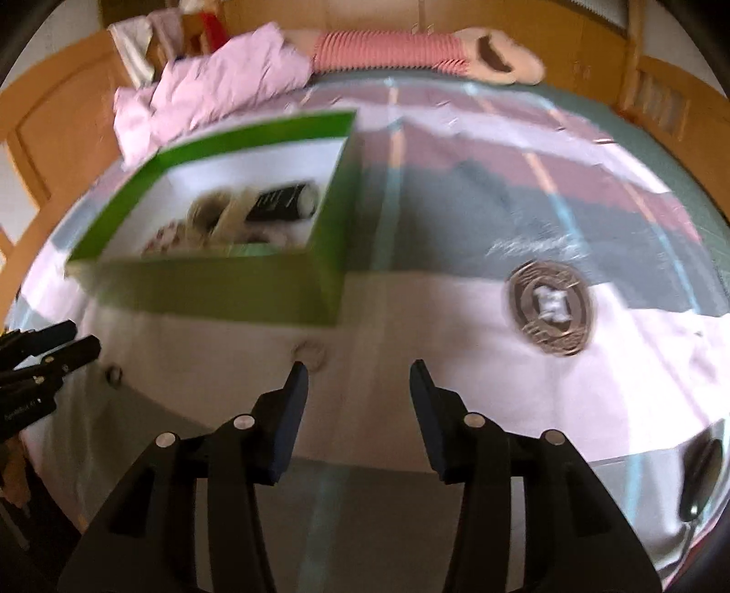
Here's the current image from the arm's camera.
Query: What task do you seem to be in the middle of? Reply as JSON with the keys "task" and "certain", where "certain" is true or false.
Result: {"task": "picking up small items from the bed, perhaps to put them in the box", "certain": false}
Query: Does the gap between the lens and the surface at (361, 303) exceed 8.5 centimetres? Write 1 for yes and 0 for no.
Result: 1
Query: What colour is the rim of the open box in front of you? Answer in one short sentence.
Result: The rim of the box is green.
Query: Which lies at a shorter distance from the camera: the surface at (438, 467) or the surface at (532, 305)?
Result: the surface at (438, 467)
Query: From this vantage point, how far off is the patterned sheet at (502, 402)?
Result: Looks like 14.0 centimetres.
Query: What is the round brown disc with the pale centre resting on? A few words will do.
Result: On the striped bed sheet.
